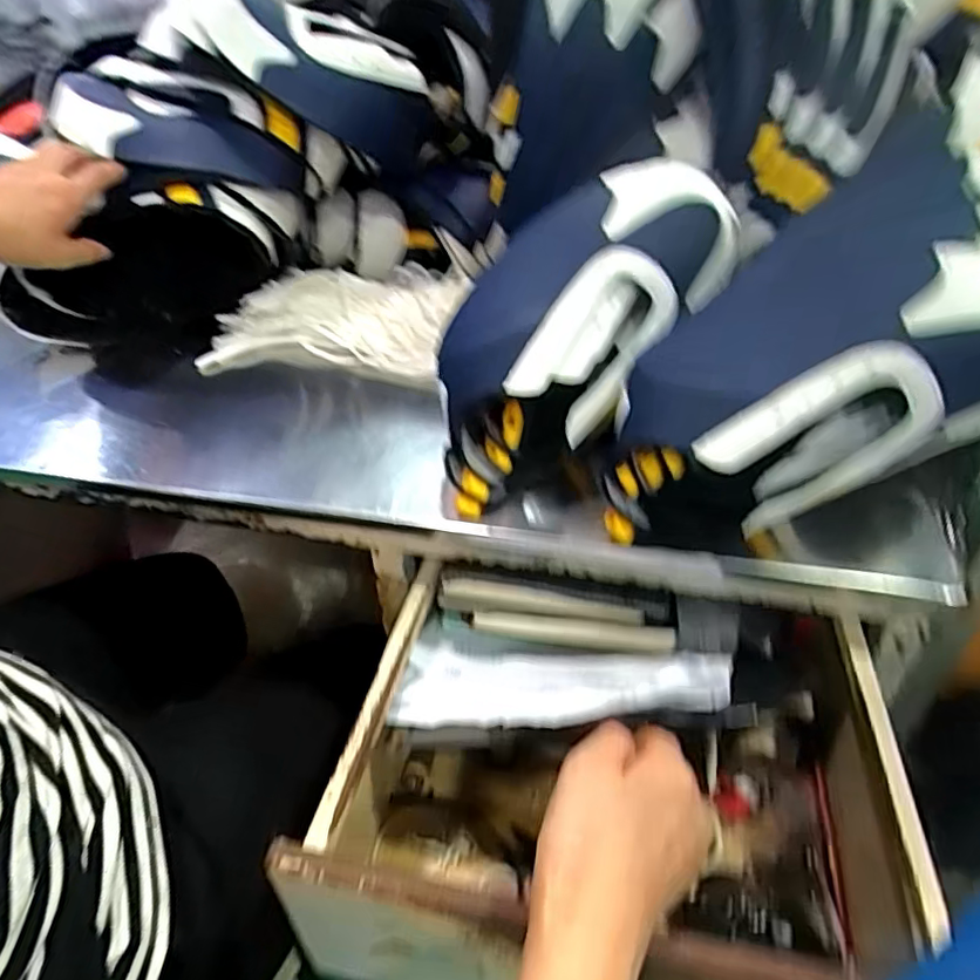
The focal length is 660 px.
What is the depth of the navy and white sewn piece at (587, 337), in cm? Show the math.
Edge pixels: (723, 193), (453, 511)
True span ≈ 28.2 cm
Span in pixels = sqrt((723 - 453)^2 + (511 - 193)^2) = 417 px
Depth = focal length * true span / span in pixels = 660 * 28.2 / 417 = 44.6 cm
